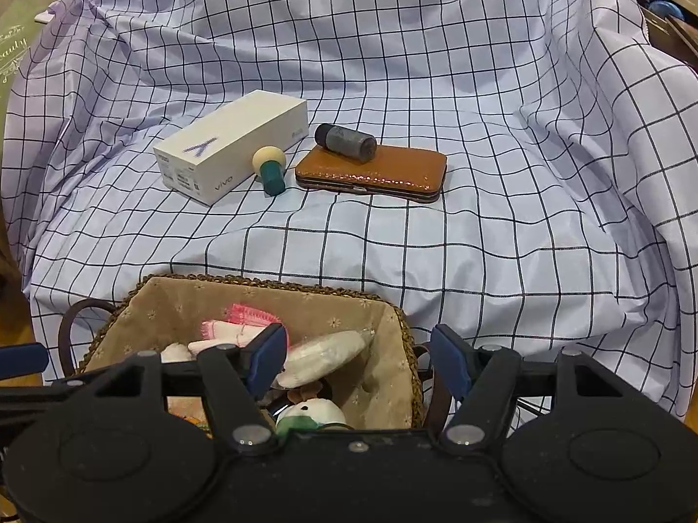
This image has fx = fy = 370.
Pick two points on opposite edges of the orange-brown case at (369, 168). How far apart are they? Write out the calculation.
Physical span ≈ 15.4 cm
Opposite edges: (301, 161), (443, 177)
Span in pixels = √((443 - 301)² + (177 - 161)²) = 143 px
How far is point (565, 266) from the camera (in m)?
0.28
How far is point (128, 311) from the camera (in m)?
0.26
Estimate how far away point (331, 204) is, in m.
0.34
